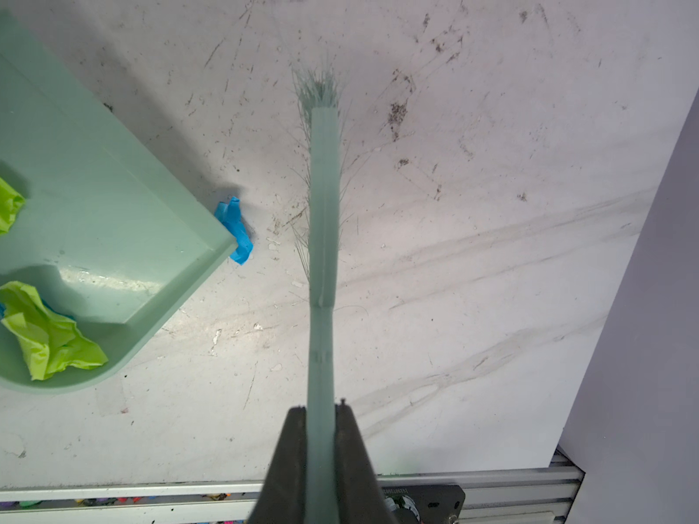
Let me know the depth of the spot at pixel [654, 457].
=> It's about 0.406 metres away.
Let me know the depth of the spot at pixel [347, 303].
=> It's about 0.265 metres away.
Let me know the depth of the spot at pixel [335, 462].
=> It's about 0.077 metres away.
